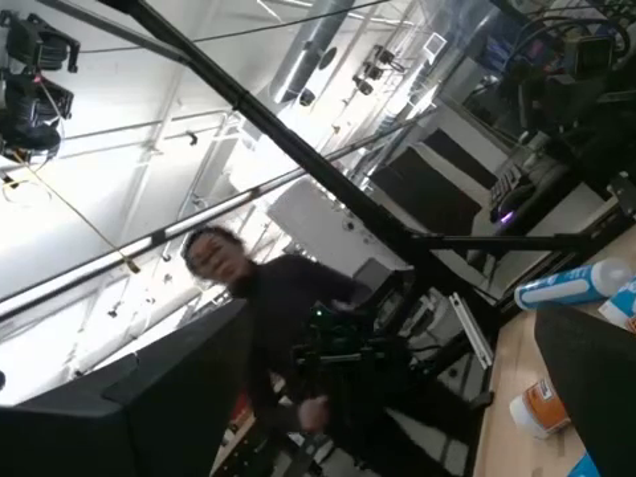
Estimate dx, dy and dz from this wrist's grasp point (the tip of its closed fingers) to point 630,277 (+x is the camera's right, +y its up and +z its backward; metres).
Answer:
(0.367, -0.029, -0.393)

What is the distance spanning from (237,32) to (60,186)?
1626 mm

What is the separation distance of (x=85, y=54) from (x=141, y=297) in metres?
2.437

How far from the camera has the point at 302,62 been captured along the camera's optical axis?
12.263ft

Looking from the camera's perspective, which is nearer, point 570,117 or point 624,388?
point 624,388

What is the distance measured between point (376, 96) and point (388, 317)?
3.680 meters

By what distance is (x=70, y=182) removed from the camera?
2988mm

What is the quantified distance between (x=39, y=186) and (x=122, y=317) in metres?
1.847

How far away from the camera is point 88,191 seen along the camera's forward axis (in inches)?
124.18

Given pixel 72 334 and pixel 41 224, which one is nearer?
pixel 41 224

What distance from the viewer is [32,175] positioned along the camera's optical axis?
2.695 meters

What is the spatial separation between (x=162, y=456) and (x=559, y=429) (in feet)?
1.586

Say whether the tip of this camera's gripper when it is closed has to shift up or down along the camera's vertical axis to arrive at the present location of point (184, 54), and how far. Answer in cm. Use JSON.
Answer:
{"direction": "up", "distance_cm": 37.0}

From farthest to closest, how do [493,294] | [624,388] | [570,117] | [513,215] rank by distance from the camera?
[513,215] > [493,294] > [570,117] > [624,388]

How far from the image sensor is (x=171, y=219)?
420.1 cm

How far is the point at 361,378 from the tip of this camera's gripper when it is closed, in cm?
78.9

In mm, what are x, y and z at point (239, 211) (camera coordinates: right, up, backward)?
(-770, 270, -4370)

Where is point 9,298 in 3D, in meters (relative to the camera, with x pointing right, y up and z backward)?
(-2.031, -0.399, -3.011)

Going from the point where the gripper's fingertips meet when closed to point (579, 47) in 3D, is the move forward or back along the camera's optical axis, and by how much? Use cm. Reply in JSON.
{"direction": "forward", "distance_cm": 39.4}

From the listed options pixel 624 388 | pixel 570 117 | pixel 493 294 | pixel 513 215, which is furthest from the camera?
pixel 513 215

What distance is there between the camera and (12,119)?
2300 millimetres

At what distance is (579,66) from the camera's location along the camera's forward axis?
0.508 metres

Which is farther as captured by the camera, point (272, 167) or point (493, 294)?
point (272, 167)

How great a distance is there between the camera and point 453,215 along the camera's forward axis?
10.829ft

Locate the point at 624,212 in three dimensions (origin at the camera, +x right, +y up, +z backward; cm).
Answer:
(46.5, 4.0, -61.3)

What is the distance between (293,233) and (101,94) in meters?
2.026

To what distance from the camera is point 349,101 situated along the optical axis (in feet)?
14.055
